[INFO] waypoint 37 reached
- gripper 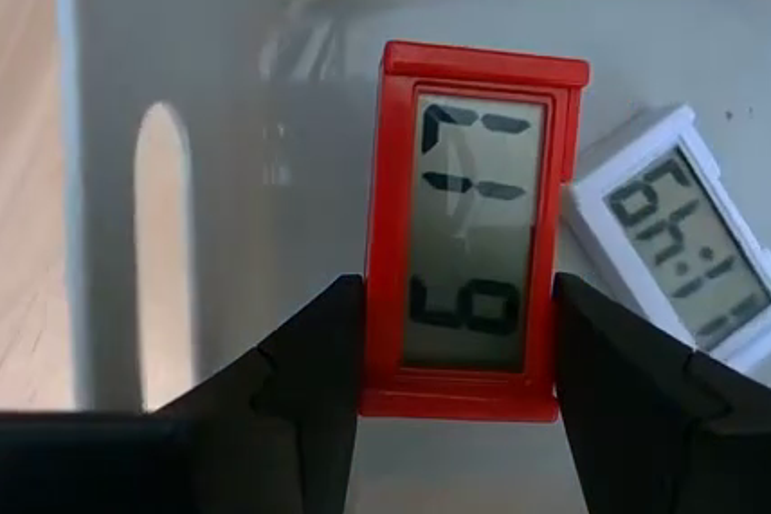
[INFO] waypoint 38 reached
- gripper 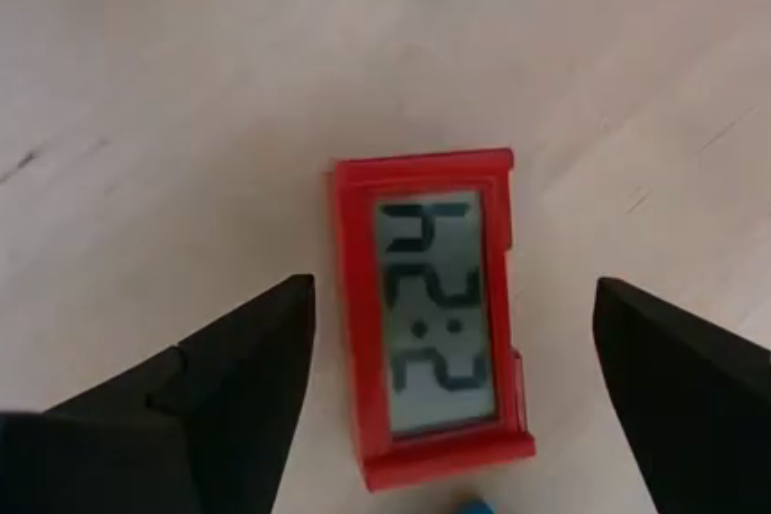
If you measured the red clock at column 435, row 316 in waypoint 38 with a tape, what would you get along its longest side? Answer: It comes to about 6.3cm.
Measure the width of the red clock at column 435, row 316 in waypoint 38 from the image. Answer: Something like 3.3cm.
